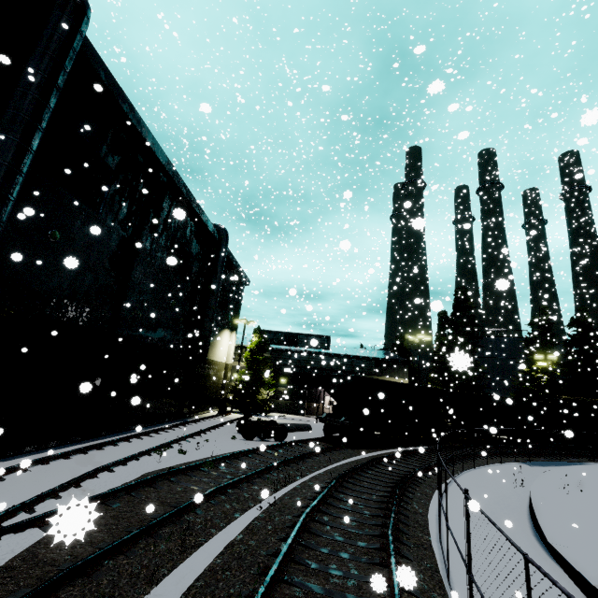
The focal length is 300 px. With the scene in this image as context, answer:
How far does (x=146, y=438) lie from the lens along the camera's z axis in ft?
49.6

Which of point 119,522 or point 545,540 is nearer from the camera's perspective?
point 119,522

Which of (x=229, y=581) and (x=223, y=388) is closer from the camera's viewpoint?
(x=229, y=581)

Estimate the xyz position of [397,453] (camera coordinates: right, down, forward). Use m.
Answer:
(2.69, 4.22, 8.16)

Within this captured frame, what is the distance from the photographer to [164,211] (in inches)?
783

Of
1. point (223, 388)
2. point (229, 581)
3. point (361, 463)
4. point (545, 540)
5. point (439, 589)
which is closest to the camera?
point (229, 581)

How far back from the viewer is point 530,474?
1794cm

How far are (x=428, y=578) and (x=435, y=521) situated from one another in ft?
11.5

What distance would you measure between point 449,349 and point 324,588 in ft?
140

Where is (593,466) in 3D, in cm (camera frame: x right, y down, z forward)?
(2084, 1186, 2114)

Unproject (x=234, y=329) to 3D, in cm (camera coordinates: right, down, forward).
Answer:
(-763, 362, 3566)

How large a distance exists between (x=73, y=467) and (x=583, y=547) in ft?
49.3

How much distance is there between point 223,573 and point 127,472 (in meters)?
6.32

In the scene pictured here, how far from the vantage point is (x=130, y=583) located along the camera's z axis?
16.2 feet

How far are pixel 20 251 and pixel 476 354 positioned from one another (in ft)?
170

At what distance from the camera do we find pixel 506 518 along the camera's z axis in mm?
10695

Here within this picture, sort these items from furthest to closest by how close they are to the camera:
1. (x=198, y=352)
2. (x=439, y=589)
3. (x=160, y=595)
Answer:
(x=198, y=352) → (x=439, y=589) → (x=160, y=595)

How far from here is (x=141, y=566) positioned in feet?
17.6

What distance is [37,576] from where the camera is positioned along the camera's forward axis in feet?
15.7

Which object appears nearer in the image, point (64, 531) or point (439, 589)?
point (64, 531)

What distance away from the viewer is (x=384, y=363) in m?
36.7

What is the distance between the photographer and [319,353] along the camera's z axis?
37.6m

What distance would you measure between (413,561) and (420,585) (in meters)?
0.88
